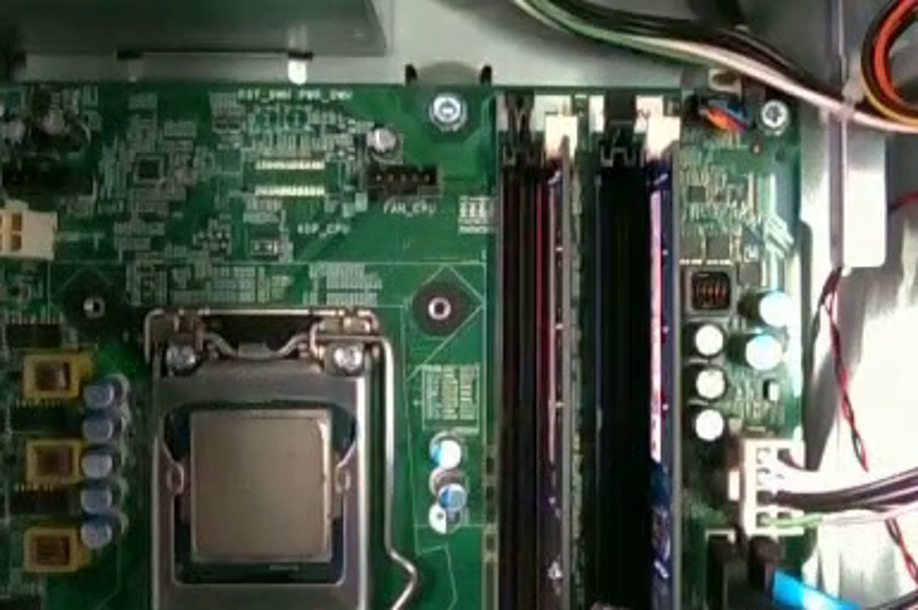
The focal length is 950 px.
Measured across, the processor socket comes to 0.031 m.
